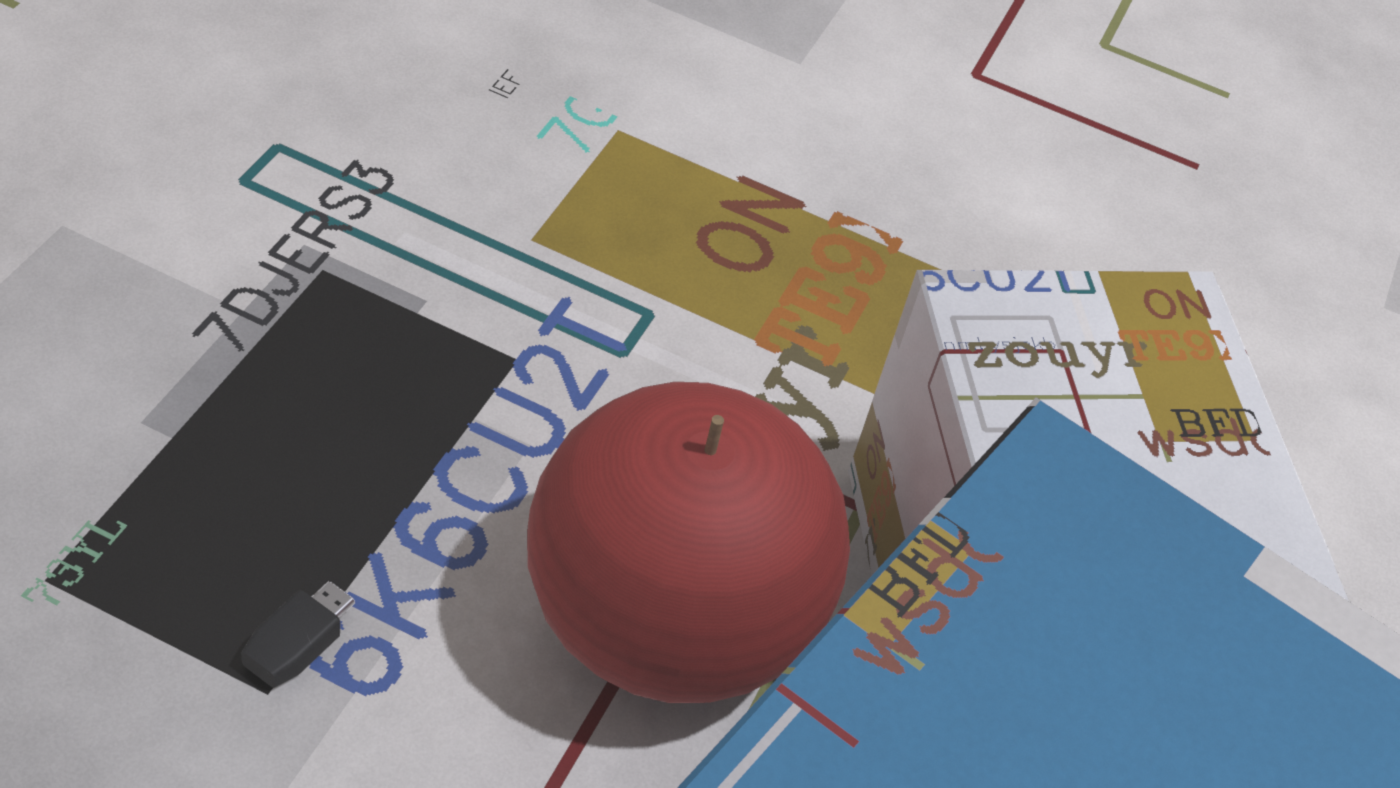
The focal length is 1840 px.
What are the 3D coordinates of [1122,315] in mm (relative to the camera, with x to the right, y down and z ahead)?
(94, -17, 409)

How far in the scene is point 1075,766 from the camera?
17.8 centimetres

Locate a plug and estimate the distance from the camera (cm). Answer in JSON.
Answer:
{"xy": [296, 634], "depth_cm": 40.5}

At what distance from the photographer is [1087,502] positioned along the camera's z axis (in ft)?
0.653

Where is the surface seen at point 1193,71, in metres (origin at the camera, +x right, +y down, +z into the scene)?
(0.160, -0.104, 0.595)

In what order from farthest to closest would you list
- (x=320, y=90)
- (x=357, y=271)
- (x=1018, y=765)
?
(x=320, y=90) → (x=357, y=271) → (x=1018, y=765)

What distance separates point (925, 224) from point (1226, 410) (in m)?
0.152

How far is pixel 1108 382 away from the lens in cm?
39.5

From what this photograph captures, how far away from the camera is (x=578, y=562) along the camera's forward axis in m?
0.379

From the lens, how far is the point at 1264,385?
508 millimetres

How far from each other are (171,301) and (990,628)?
1.088 ft

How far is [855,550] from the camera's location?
45.2 centimetres

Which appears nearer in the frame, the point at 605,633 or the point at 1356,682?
the point at 1356,682

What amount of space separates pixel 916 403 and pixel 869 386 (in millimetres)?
76

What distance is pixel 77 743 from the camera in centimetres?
38.9

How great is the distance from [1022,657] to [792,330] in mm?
314

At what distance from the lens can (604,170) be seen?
525 millimetres

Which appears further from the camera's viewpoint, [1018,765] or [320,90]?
[320,90]
